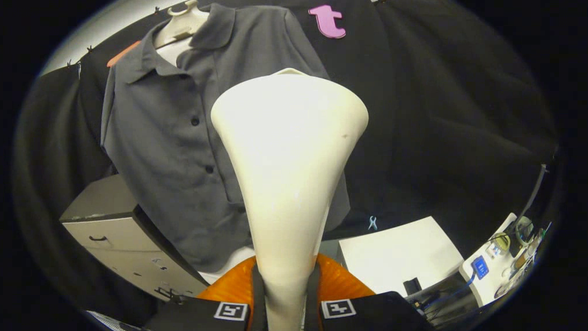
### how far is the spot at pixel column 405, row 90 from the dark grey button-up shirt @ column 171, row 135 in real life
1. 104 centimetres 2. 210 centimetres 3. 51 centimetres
1.

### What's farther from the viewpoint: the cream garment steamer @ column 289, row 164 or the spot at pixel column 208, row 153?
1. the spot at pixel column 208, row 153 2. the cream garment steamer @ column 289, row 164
1.

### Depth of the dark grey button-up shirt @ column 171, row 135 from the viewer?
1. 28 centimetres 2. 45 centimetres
1.

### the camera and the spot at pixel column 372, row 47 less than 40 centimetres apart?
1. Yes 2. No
2.

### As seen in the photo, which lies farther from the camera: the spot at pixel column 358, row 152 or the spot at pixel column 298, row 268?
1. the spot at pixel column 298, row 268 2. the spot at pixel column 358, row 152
2.

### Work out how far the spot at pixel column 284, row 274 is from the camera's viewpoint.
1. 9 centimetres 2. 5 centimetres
1.

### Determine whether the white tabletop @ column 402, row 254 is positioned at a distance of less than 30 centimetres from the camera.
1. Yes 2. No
2.

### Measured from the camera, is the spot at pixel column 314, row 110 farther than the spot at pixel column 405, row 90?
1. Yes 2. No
2.

